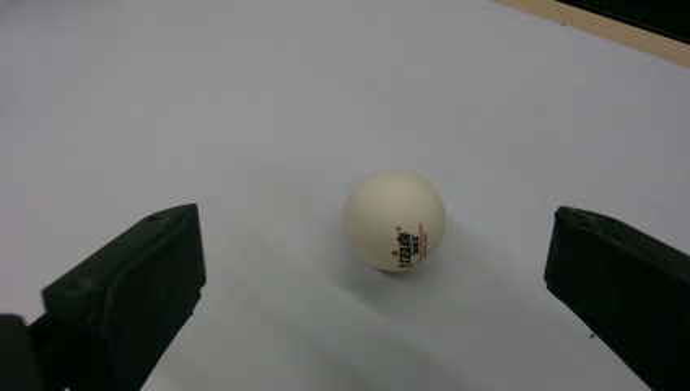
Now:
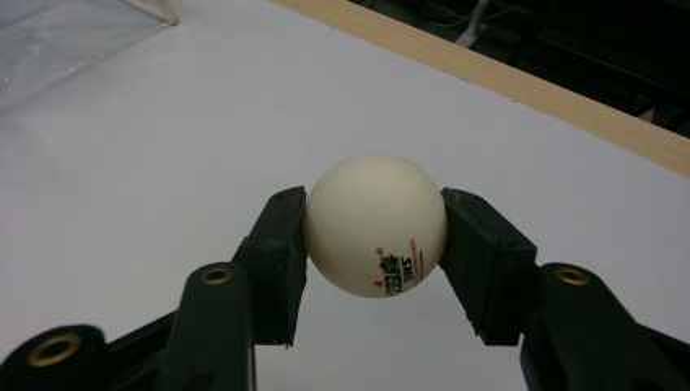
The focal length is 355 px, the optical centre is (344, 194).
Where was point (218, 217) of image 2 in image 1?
[181, 138]
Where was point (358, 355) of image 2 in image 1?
[344, 309]
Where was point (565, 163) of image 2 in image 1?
[629, 93]
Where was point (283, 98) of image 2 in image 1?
[277, 19]
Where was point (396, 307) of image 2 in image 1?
hidden
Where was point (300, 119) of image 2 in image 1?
[294, 40]
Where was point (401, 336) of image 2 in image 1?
[405, 287]
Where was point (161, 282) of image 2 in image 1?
[99, 208]
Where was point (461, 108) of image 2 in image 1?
[493, 32]
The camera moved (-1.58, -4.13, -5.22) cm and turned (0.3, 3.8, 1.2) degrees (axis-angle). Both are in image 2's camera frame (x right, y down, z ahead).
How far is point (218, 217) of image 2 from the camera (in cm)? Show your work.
Same point in image 1: (181, 138)
Lens distortion: small
Corrected for the turn = (181, 138) rotated by (-0.3, -3.8, -1.2) degrees = (151, 142)
Parallax in y = 142 - 217 = -75 px
Pixels from centre = 142 - 194 = -52 px
Depth = (focal length · move down - pixels from centre · move ahead) / parallax = (355 · (-4.13) - (-52) · (-5.22)) / (-75) = (-1466.15 - 271.44) / (-75) = -1737.59 / (-75) = 23.2 cm
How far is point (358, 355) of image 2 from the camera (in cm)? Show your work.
Same point in image 1: (344, 309)
Lens distortion: small
Corrected for the turn = (344, 309) rotated by (-0.3, -3.8, -1.2) degrees = (323, 312)
Parallax in y = 312 - 355 = -43 px
Pixels from centre = 312 - 194 = 118 px
Depth = (focal length · move down - pixels from centre · move ahead) / parallax = (355 · (-4.13) - 118 · (-5.22)) / (-43) = (-1466.15 - (-615.96)) / (-43) = -850.19 / (-43) = 19.8 cm
